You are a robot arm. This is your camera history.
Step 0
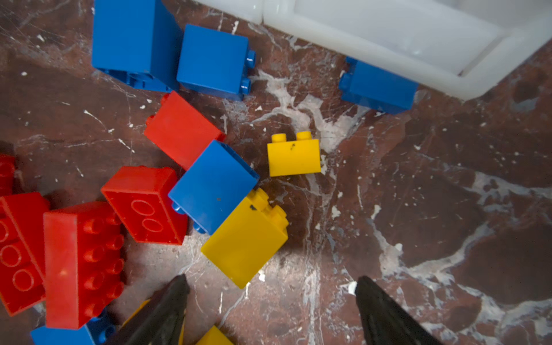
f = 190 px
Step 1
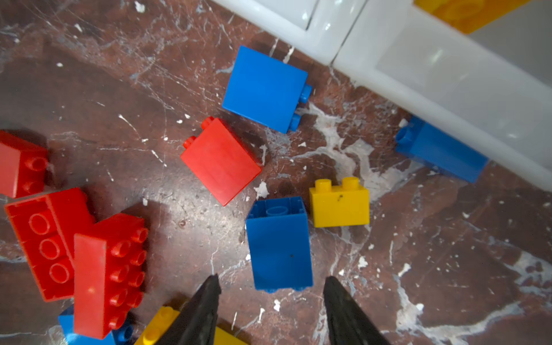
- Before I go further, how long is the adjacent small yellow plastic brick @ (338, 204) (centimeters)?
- Roughly 3.2cm.
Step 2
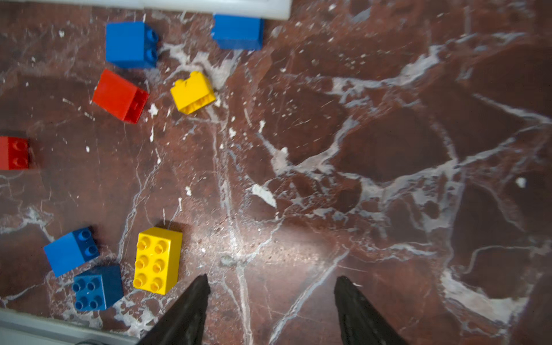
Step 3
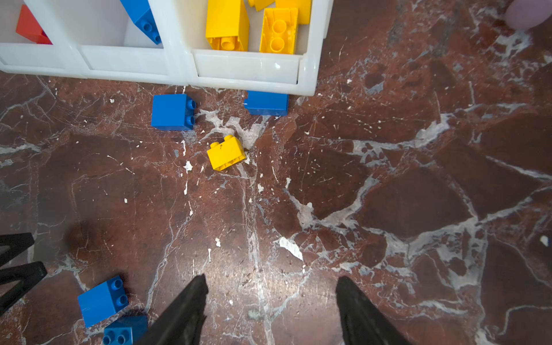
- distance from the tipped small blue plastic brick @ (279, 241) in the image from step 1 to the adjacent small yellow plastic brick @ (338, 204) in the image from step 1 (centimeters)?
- Roughly 4.0cm.
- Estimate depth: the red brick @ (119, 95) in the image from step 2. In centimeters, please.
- Roughly 17.7cm.
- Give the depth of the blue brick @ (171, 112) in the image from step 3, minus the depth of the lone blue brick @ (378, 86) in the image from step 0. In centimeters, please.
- 8.6cm.
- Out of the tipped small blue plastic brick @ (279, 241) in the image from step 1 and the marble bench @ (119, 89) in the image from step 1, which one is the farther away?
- The marble bench.
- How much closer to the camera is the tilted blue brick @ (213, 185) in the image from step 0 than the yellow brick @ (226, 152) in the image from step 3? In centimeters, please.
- 8.3cm.
